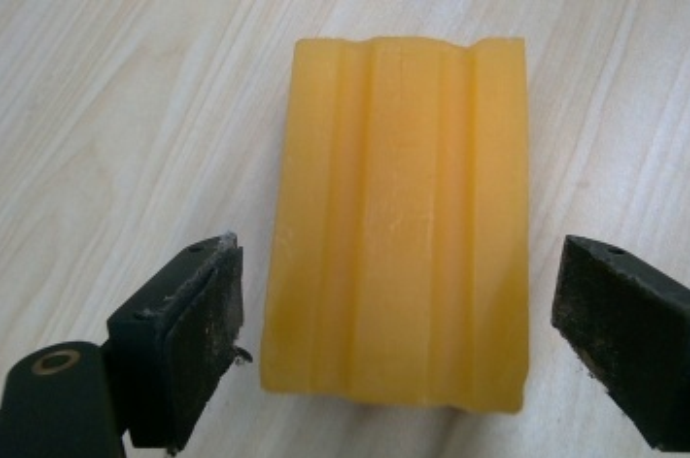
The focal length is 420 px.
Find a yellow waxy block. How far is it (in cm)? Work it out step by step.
Pixel: (401, 222)
Opposite edges: (394, 404), (401, 38)
Apparent size = √((401 - 394)² + (404 - 38)²) = 366 px
True size ≈ 10.3 cm
Distance from the camera = focal length × true size / apparent size = 420 × 10.3 / 366 = 11.8 cm
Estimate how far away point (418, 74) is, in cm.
12.2
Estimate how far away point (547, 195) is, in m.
0.144
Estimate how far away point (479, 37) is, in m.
0.158
